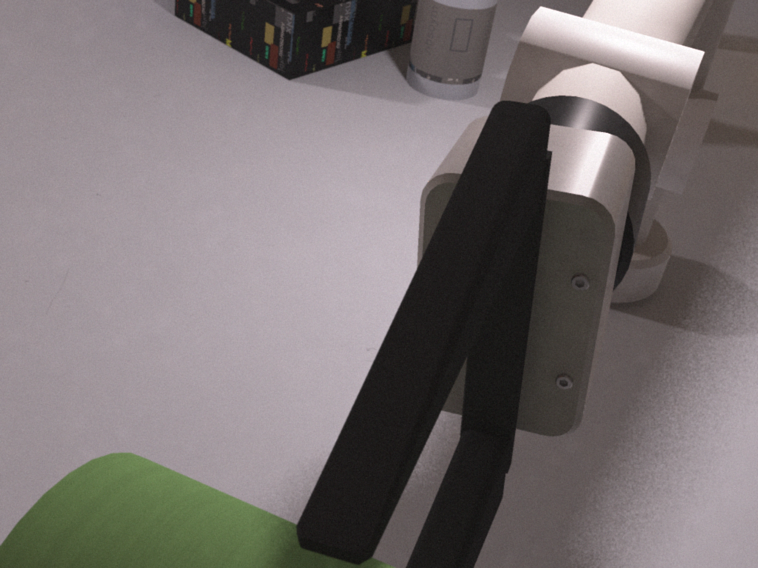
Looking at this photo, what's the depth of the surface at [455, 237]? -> 7.6 inches
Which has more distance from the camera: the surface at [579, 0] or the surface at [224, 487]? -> the surface at [579, 0]
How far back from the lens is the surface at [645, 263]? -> 23.8 inches
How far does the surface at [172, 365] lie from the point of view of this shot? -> 20.4 inches
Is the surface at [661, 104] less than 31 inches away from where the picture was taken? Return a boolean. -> true
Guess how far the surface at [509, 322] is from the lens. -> 10.3 inches
